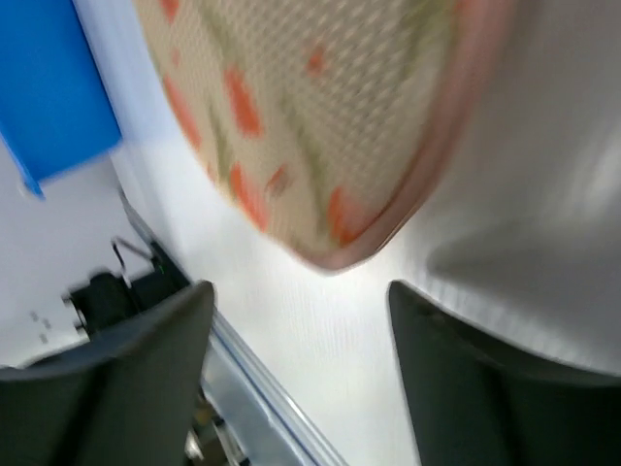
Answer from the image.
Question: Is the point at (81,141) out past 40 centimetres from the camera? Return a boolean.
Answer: true

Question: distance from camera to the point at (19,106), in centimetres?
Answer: About 43.7 centimetres.

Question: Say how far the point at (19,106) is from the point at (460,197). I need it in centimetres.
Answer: Approximately 51.4 centimetres.

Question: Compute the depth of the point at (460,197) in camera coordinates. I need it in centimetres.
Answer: Approximately 11.9 centimetres.

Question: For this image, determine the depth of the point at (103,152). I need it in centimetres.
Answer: 52.5 centimetres, roughly.

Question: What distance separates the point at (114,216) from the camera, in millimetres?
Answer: It's 847 millimetres away.

